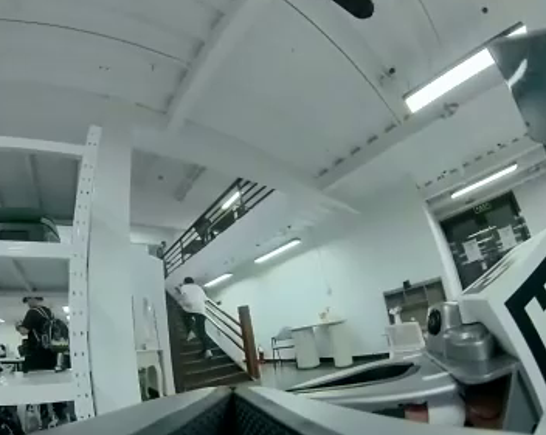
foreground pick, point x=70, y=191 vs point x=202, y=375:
point x=70, y=191
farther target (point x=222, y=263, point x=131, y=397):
point x=222, y=263
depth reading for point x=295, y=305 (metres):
4.28
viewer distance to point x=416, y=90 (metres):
1.64
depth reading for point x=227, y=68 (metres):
1.67
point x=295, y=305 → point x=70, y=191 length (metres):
4.12
